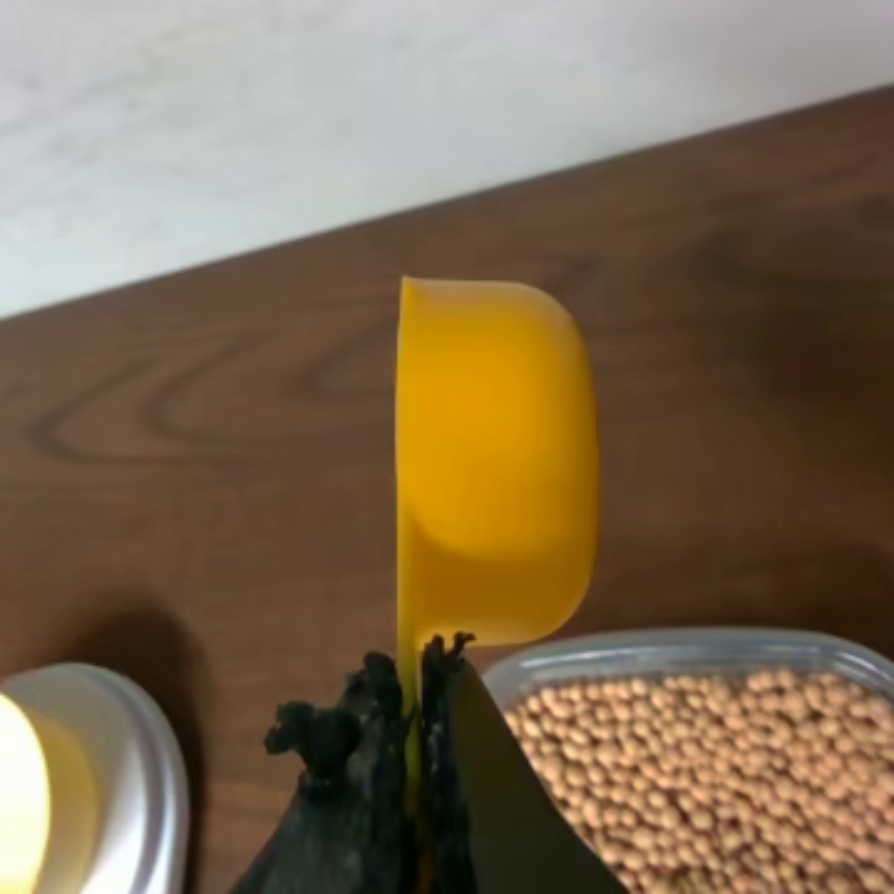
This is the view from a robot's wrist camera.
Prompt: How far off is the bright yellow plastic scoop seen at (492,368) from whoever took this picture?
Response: About 10.3 cm

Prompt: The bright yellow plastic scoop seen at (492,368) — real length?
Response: About 4.9 cm

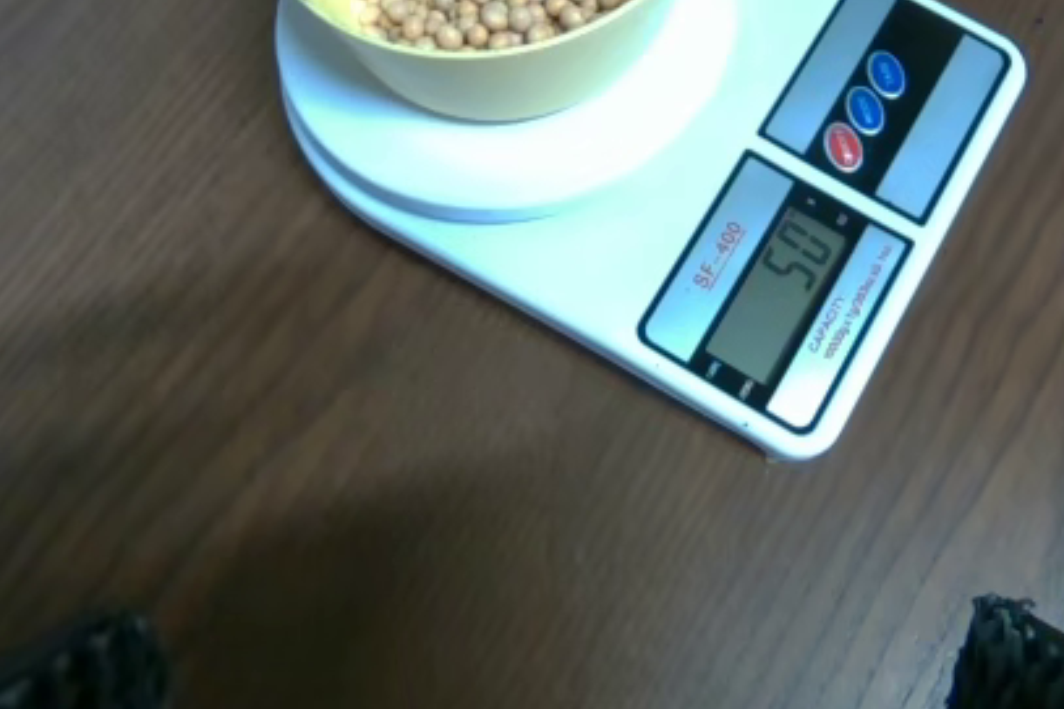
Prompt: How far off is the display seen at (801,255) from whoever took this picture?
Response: About 24.3 cm

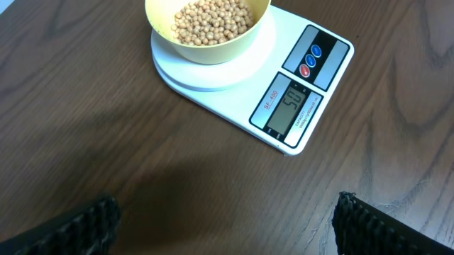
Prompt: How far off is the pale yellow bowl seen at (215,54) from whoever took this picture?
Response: About 21.5 cm

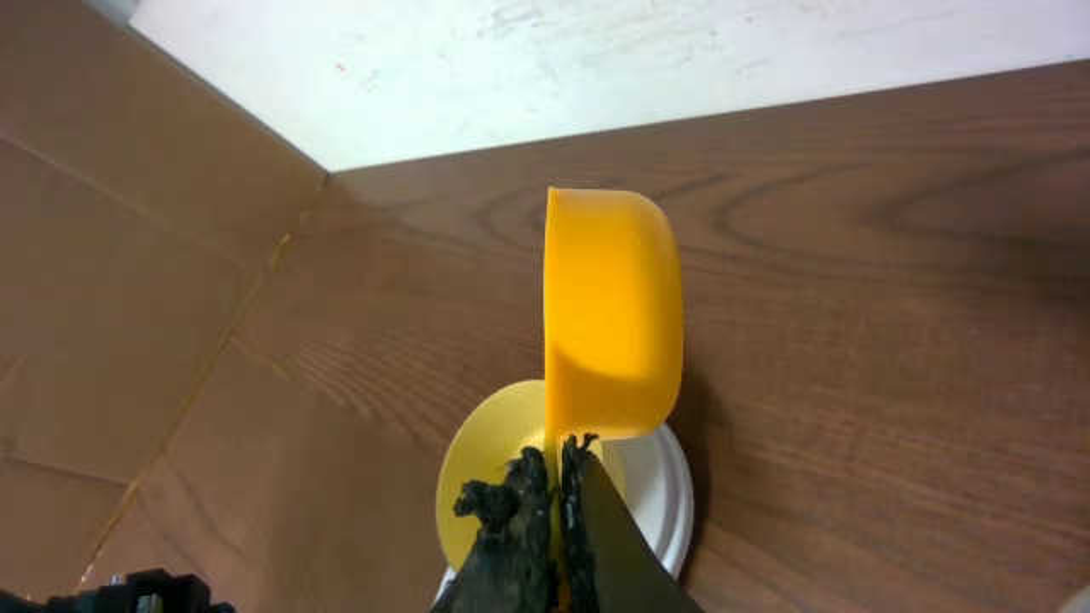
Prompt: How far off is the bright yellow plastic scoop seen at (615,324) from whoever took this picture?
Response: About 10.0 cm

